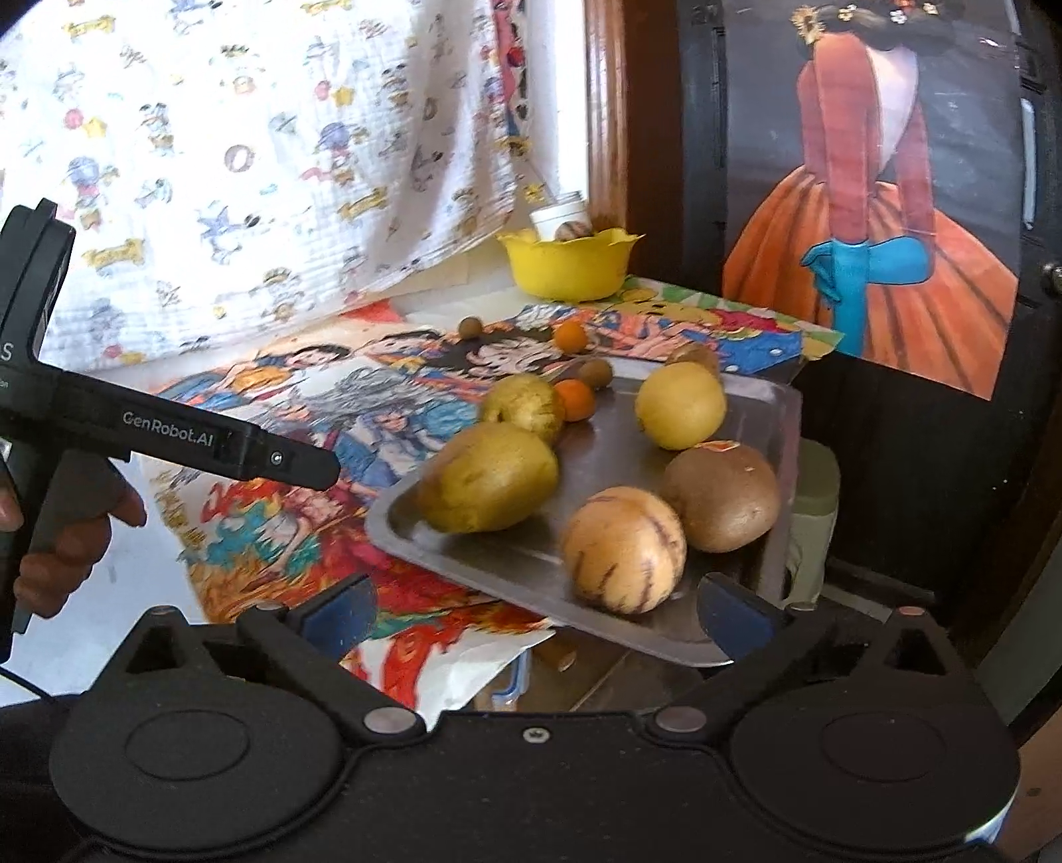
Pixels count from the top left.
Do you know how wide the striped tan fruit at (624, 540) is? approx. 2.0 in
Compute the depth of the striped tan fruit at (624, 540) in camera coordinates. approx. 7.3 in
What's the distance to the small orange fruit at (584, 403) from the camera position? approx. 13.9 in
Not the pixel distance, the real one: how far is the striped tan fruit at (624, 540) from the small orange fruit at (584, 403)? approx. 7.2 in
